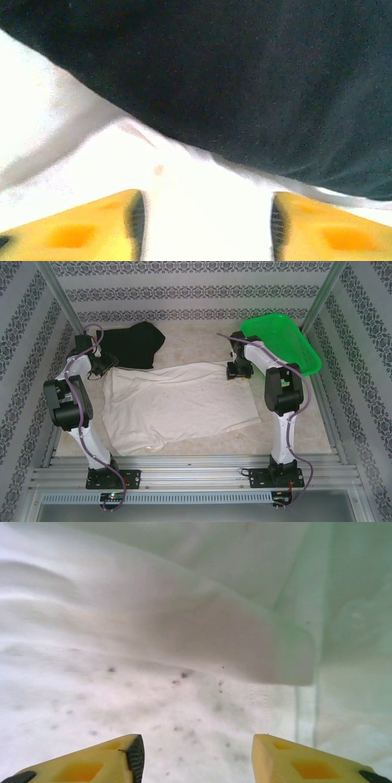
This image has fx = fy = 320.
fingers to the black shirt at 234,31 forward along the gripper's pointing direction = 4.3 cm
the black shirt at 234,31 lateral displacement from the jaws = 1.0 cm right
